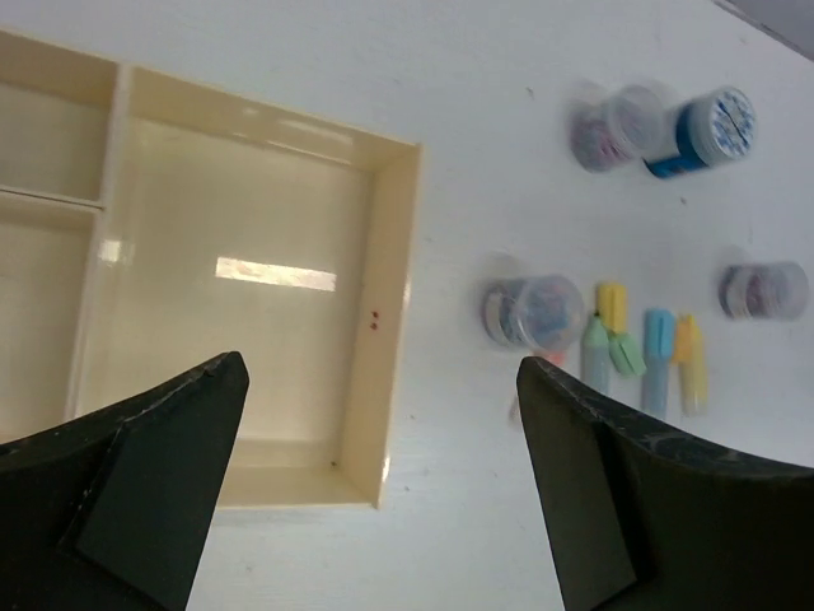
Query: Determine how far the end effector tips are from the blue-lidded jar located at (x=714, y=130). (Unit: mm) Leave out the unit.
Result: 420
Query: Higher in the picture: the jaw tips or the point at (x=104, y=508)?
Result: the jaw tips
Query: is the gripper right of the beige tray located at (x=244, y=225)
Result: yes
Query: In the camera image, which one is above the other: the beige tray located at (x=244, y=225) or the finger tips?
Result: the beige tray located at (x=244, y=225)
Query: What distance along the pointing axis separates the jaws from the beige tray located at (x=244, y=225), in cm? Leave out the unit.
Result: 17.5
